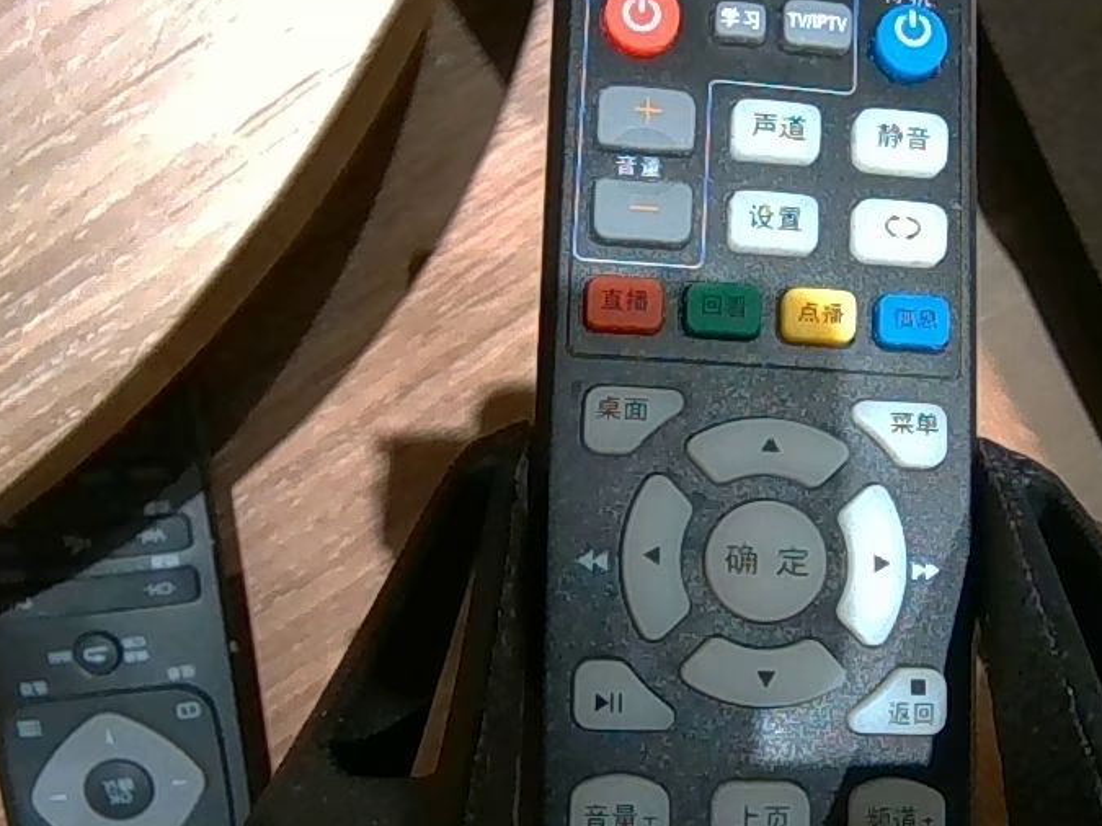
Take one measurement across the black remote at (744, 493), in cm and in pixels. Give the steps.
Real size ~ 3.7 cm
Edges: (538, 492), (969, 495)
Size in the image = sqrt((969 - 538)**2 + (495 - 492)**2) = 431 px
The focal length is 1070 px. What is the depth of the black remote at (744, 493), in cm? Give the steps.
Distance = focal length * real size / size in the image = 1070 * 3.7 / 431 = 9.2 cm
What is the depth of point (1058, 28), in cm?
47.6
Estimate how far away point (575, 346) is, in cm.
8.9
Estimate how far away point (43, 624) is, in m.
0.204
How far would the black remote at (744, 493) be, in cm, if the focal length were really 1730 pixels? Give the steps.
Distance = focal length * real size / size in the image = 1730 * 3.7 / 431 = 14.9 cm
